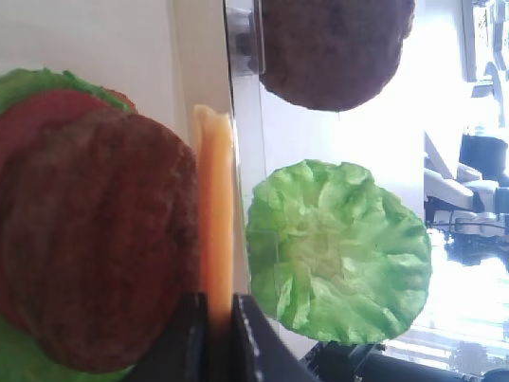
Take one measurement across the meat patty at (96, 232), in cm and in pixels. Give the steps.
Actual span ~ 8.5 cm
Opposite edges: (93, 112), (100, 371)
Span in the image = sqrt((100 - 93)**2 + (371 - 112)**2) = 259 px
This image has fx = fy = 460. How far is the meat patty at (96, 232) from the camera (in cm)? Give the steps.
Distance from the camera = focal length * actual span / span in the image = 460 * 8.5 / 259 = 15.1 cm
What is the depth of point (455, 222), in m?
1.281
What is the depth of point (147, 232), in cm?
16.8
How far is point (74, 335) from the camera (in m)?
0.144
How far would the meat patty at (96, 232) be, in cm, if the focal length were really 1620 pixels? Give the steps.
Distance from the camera = focal length * actual span / span in the image = 1620 * 8.5 / 259 = 53.2 cm
